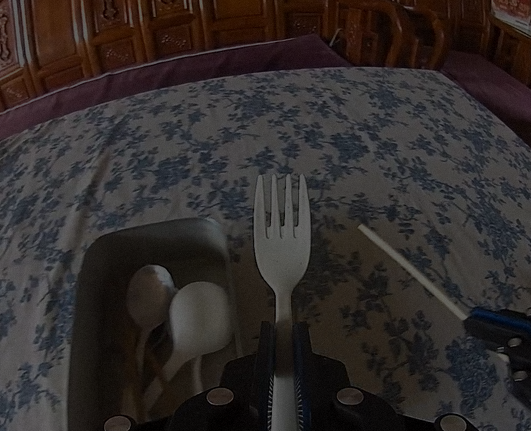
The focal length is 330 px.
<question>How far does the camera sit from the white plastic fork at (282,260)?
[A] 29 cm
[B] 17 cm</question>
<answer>[B]</answer>
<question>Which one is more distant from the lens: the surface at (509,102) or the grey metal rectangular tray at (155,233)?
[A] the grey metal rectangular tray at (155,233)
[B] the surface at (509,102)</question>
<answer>[B]</answer>
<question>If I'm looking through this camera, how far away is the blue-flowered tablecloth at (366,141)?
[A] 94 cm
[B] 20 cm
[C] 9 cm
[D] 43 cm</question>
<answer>[D]</answer>
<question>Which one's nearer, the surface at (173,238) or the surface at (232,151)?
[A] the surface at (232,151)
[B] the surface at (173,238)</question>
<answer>[B]</answer>
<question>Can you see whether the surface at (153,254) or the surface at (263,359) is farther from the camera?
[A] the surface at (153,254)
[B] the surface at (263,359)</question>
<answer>[A]</answer>
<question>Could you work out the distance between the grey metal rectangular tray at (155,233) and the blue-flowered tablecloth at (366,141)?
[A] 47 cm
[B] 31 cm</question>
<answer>[B]</answer>
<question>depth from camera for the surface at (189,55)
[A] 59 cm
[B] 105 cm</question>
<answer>[B]</answer>
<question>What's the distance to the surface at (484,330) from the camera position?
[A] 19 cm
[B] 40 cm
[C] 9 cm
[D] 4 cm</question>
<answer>[A]</answer>
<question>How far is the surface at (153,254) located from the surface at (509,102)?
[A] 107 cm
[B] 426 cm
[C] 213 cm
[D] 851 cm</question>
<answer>[A]</answer>
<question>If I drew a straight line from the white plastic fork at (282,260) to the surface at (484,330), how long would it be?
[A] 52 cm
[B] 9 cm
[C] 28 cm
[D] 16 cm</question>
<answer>[D]</answer>
